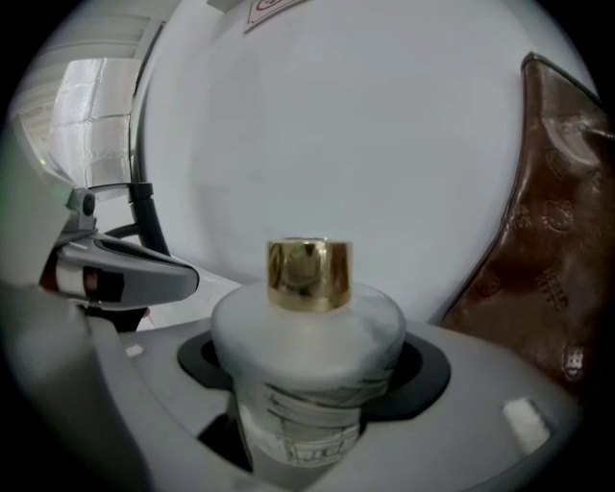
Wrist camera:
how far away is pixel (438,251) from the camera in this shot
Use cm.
Roughly 8.7 cm
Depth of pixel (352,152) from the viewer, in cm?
Roughly 9.3 cm
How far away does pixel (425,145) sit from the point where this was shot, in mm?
Roughly 70 mm
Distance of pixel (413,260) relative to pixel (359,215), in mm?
Roughly 55 mm
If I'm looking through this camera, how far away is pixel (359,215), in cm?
Roughly 10.7 cm
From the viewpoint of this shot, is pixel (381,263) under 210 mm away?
Yep
